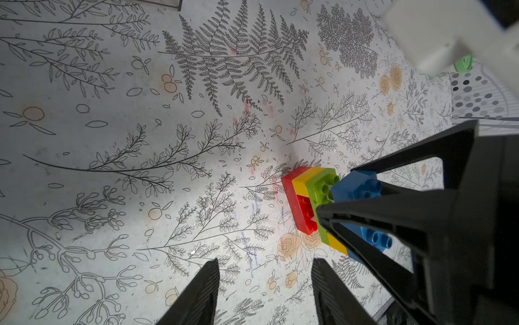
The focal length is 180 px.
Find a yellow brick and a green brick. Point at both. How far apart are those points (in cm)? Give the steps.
Yellow brick: at (298, 182), depth ≈ 17.9 cm
Green brick: at (319, 184), depth ≈ 16.6 cm
Gap in the image plane ≈ 1.7 cm
Depth gap = 17.9 - 16.6 = 1.3 cm
Total distance = sqrt(gap in the image plane^2 + depth gap^2) = sqrt(1.7^2 + 1.3^2) = 2.1 cm
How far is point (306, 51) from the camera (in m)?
0.214
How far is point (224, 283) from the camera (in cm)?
17.2
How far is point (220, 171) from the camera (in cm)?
16.7
